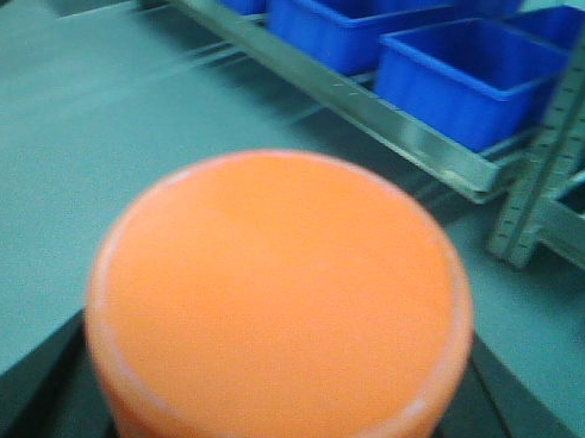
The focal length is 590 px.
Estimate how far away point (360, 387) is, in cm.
7.3
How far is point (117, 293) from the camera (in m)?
0.080
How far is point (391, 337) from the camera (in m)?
0.077
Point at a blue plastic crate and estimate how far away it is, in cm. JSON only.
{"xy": [335, 16], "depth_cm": 147.7}
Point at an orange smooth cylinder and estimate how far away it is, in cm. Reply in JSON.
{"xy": [279, 310], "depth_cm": 8.0}
